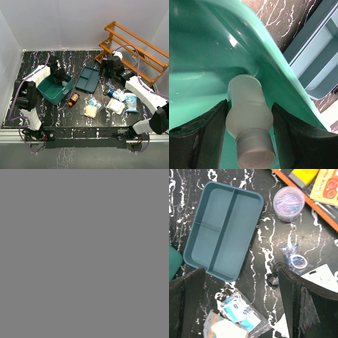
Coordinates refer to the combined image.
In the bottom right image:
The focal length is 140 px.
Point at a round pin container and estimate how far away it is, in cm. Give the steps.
Location: (288, 199)
Endpoints: (274, 196), (301, 210)
Size in the image = √((301 − 274)² + (210 − 196)²) = 30 px
True size ≈ 6.0 cm
Distance from the camera = focal length × true size / size in the image = 140 × 6.0 / 30 = 28.0 cm
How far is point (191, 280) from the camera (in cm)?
10.9
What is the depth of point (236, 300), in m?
0.332
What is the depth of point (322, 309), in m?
0.065
